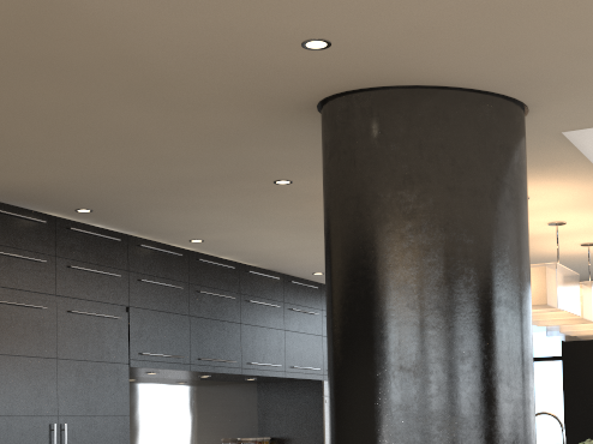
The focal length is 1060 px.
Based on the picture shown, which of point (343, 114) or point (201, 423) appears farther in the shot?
point (201, 423)

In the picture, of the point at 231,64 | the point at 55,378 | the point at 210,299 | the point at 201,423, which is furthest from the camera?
the point at 201,423

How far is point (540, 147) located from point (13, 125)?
95.8 inches

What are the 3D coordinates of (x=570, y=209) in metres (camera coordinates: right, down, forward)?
(1.71, -0.08, 6.63)

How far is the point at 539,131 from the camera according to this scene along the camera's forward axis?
4899 millimetres

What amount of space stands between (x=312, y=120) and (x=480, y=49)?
1010mm

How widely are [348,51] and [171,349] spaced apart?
3949 millimetres

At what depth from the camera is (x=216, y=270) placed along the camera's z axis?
802 cm

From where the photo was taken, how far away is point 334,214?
4267mm

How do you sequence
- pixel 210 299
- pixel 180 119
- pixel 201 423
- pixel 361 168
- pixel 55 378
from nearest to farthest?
pixel 361 168
pixel 180 119
pixel 55 378
pixel 210 299
pixel 201 423

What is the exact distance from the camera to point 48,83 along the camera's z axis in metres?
4.14

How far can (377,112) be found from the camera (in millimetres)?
4237

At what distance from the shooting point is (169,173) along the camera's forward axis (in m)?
5.53

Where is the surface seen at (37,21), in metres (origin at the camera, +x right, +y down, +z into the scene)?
(-0.83, -0.63, 3.54)

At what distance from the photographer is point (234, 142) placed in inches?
196

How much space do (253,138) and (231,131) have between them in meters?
0.16

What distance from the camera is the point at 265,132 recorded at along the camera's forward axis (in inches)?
190

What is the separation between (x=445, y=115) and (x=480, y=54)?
0.38 meters

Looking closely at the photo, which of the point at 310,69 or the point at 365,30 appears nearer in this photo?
the point at 365,30

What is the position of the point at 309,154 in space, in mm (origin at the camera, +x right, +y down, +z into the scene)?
(62, -321, 5217)

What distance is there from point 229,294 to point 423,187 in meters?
4.16

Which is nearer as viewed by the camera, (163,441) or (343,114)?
(343,114)

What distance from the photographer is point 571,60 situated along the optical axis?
13.1ft
